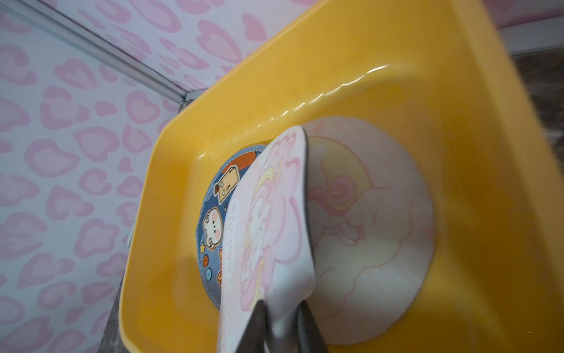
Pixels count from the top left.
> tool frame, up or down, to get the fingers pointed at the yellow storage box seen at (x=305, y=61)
up
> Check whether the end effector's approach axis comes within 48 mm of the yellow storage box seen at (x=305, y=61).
no
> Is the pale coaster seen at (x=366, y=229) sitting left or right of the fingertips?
right
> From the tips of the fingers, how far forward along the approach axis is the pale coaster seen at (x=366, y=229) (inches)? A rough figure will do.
~2 in
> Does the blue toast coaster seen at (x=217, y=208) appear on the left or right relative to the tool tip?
left
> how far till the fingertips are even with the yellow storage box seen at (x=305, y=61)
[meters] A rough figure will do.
~0.13 m
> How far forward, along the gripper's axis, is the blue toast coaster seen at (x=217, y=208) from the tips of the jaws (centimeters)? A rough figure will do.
~15 cm
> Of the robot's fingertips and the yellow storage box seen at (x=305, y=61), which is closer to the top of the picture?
the yellow storage box seen at (x=305, y=61)
